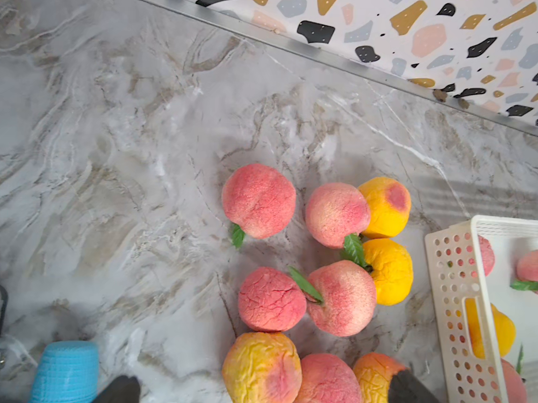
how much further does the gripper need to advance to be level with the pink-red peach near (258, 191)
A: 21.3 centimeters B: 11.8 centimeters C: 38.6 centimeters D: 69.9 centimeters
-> A
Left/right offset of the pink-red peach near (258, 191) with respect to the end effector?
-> 0.5 centimeters left.
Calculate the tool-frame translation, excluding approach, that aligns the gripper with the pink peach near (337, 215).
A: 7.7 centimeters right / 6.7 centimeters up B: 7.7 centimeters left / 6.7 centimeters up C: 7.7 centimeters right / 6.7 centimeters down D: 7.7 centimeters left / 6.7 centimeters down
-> C
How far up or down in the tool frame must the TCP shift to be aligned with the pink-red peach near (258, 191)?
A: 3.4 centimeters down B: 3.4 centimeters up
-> A
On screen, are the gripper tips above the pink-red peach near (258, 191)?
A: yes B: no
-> B
